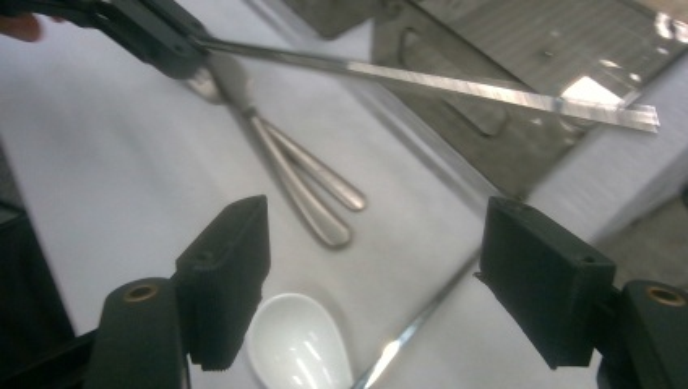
Along the camera's viewing axis, the spot at pixel <21, 287> is 24.6 centimetres out.
The spot at pixel <580, 308> sits 6.8 centimetres from the camera.
Relative to the camera, the white ceramic spoon at <296, 347> sits at a depth of 17.4 centimetres.
The distance from the camera to the spot at pixel <164, 359> is 5.0 centimetres.
Between the spot at pixel <78, 99> and the spot at pixel <591, 329>, the greater distance from the camera belongs to the spot at pixel <78, 99>.
